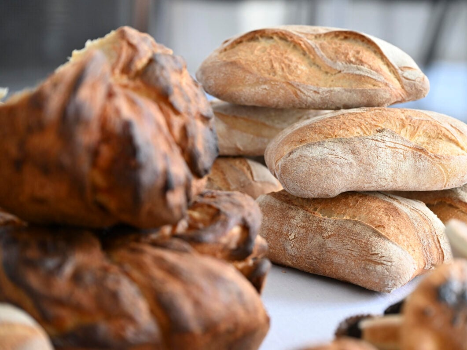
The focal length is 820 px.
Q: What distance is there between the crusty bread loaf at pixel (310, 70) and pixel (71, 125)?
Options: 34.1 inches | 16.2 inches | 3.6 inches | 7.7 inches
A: 16.2 inches
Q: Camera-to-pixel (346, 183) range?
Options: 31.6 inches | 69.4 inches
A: 31.6 inches
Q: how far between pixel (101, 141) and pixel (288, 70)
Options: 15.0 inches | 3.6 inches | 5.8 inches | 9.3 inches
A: 15.0 inches
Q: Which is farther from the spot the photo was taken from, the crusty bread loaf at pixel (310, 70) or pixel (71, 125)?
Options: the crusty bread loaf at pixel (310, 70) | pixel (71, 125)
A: the crusty bread loaf at pixel (310, 70)
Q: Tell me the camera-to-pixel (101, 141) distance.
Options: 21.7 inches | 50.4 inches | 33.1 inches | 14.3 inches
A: 21.7 inches
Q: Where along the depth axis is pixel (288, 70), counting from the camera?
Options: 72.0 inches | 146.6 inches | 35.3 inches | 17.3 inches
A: 35.3 inches
